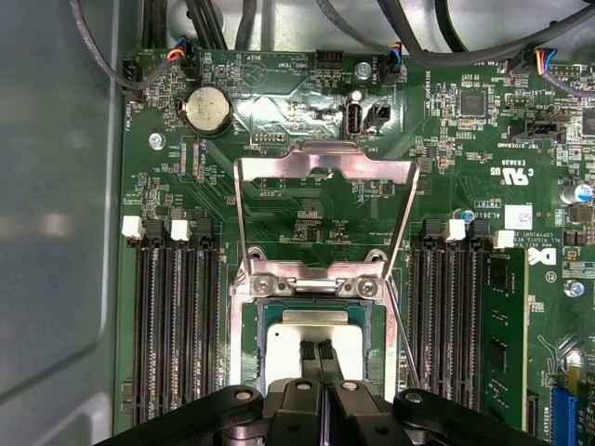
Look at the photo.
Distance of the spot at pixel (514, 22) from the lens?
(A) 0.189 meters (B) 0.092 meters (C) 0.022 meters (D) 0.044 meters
(A) 0.189 meters
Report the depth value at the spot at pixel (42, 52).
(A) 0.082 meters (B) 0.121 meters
(B) 0.121 meters
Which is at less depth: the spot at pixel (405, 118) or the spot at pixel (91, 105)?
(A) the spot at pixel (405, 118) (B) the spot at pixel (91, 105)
(B) the spot at pixel (91, 105)
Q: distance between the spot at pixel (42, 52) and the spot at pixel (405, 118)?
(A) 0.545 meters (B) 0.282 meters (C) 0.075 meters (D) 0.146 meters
(D) 0.146 meters
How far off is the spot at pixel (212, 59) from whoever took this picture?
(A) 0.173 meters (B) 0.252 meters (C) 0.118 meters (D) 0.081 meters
(A) 0.173 meters
